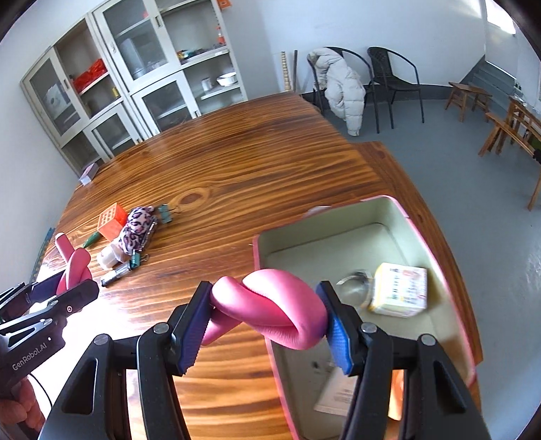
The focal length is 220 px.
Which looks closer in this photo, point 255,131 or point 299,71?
point 255,131

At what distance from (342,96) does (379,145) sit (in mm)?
830

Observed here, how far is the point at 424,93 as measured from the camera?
1.977 m

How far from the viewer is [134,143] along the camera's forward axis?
1.474 m

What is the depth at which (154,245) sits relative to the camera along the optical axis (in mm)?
336

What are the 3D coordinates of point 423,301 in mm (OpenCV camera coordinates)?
(150, 76, 161)

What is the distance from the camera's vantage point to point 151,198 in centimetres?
42.7

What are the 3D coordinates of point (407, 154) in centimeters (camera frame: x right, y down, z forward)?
(111.1, -54.3, 144.2)

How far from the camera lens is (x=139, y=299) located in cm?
27.5

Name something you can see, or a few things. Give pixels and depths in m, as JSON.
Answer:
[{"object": "bin", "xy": [339, 236], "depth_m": 0.278}, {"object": "yellow-white box", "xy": [399, 285], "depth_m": 0.178}]

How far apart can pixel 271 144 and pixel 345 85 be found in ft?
4.534

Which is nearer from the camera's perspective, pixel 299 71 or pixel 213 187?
pixel 213 187

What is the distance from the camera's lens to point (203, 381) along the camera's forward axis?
191 millimetres

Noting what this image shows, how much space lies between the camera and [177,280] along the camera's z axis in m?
0.285

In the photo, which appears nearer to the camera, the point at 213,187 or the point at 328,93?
the point at 213,187

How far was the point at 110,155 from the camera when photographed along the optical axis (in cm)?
142.3

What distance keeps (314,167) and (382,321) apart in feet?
0.909

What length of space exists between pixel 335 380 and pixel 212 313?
0.499ft
